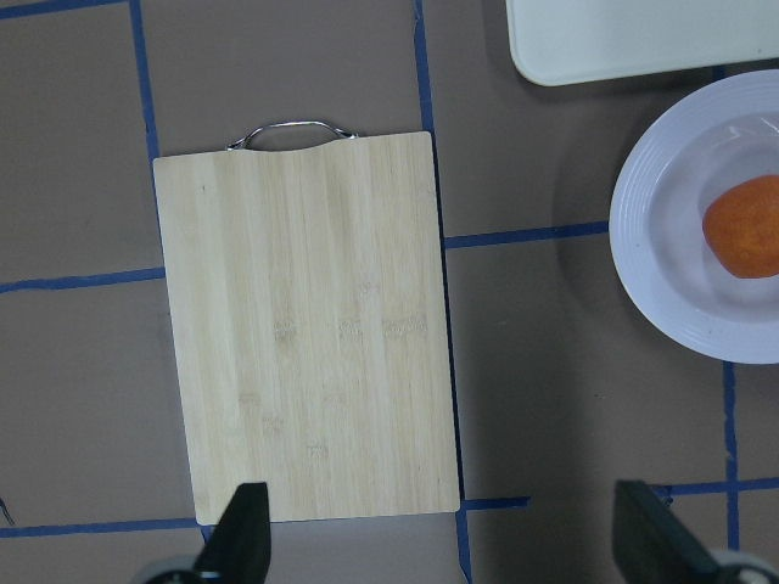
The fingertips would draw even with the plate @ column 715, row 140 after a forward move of 12.1 in.
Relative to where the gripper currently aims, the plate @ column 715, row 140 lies 9.5 in to the right and 5.7 in up.
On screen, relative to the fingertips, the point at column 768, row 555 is lower.
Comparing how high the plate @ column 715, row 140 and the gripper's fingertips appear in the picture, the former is higher.
